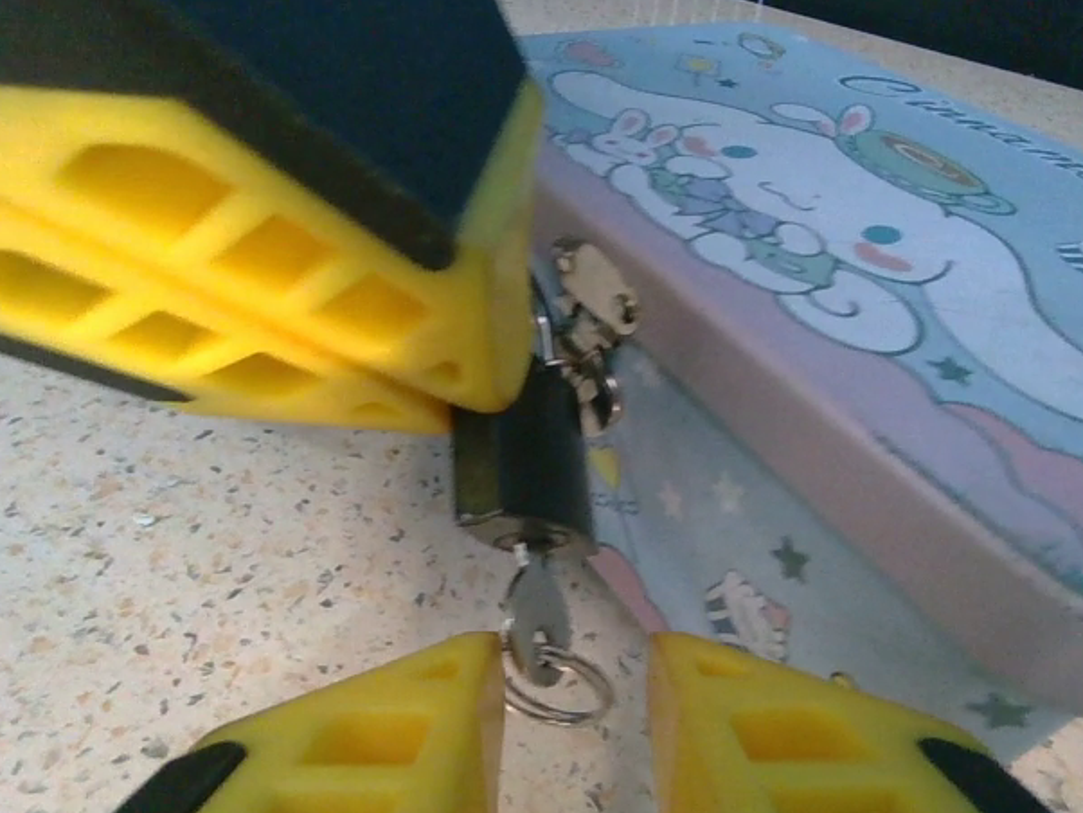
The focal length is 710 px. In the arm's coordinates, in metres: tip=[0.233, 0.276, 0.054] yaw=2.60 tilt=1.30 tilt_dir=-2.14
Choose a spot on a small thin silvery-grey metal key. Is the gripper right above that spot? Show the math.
Small thin silvery-grey metal key: pixel (535, 603)
Going straight down, the gripper lands at: (550, 795)
Gap right in the picture ≈ -0.005 m
Gap up in the picture ≈ 0.009 m
Picture right, in the arm's axes = (cos(yaw), sin(yaw)) = (cos(2.60), sin(2.60)) = (-0.857, 0.516)
Picture up, in the arm's axes = (-sin(yaw), cos(yaw)) = (-0.516, -0.857)
Move = gap right × picture right + gap up × picture up = -0.005 × (-0.857, 0.516) + 0.009 × (-0.516, -0.857) = (0.000, -0.010) m
Target = tip + move = (0.233, 0.276) + (0.000, -0.010) = (0.233, 0.266) m
Distance to move = √(0.000² + (-0.010)²) = 0.010 m
Lined up (within 0.02 m)? 0.010 < 0.02, so yes
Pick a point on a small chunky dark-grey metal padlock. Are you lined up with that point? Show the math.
Small chunky dark-grey metal padlock: pixel (519, 464)
Going straight down, the gripper lands at: (550, 795)
Gap right in the picture ≈ -0.008 m
Gap up in the picture ≈ 0.016 m
Picture right, in the arm's axes = (cos(yaw), sin(yaw)) = (cos(2.60), sin(2.60)) = (-0.857, 0.516)
Picture up, in the arm's axes = (-sin(yaw), cos(yaw)) = (-0.516, -0.857)
Move = gap right × picture right + gap up × picture up = -0.008 × (-0.857, 0.516) + 0.016 × (-0.516, -0.857) = (-0.001, -0.018) m
Target = tip + move = (0.233, 0.276) + (-0.001, -0.018) = (0.232, 0.258) m
Distance to move = √((-0.001)² + (-0.018)²) = 0.018 m
Lined up (within 0.02 m)? 0.018 < 0.02, so yes
